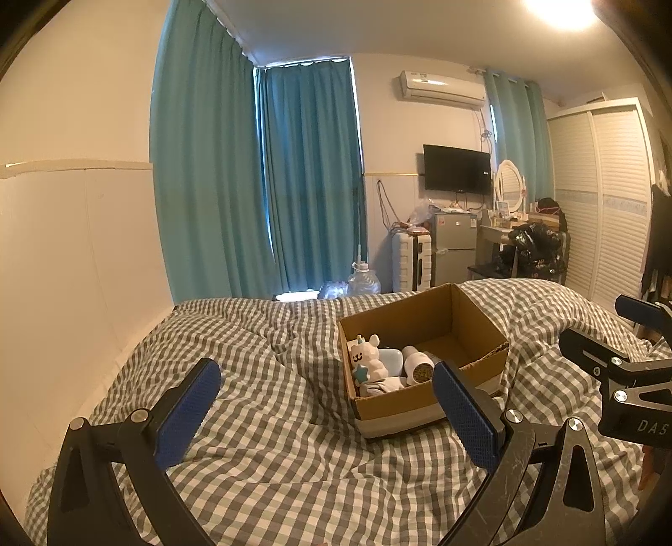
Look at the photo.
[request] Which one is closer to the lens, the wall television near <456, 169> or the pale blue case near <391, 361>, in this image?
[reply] The pale blue case
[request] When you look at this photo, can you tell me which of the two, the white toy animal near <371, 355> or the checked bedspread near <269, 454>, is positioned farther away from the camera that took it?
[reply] The white toy animal
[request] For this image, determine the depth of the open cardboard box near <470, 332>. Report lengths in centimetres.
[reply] 37.4 cm
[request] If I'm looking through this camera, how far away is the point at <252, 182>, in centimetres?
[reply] 191.2 cm
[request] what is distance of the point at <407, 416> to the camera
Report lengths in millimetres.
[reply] 280 mm
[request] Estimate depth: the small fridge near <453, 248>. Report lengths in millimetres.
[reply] 1932 mm
